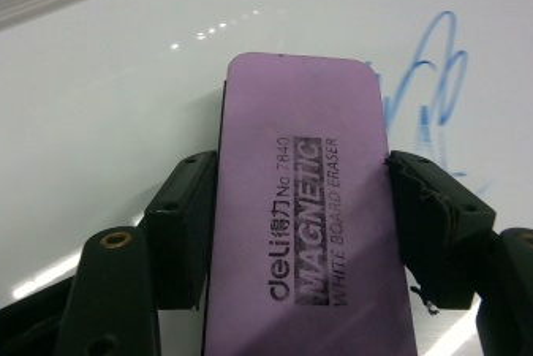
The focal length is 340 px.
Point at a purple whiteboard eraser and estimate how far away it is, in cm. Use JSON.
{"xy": [309, 290], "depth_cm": 7.8}
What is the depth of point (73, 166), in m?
0.122
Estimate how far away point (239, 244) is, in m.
0.081
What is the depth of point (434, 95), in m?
0.151
